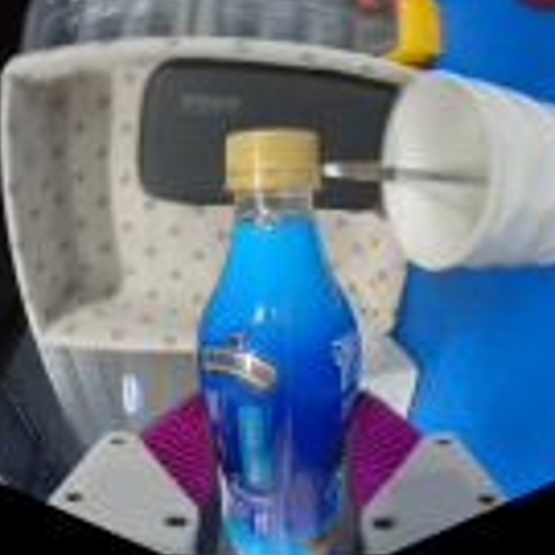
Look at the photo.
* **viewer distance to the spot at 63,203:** 0.302m
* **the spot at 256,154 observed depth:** 0.095m
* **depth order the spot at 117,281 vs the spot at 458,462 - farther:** the spot at 117,281
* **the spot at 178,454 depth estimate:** 0.094m
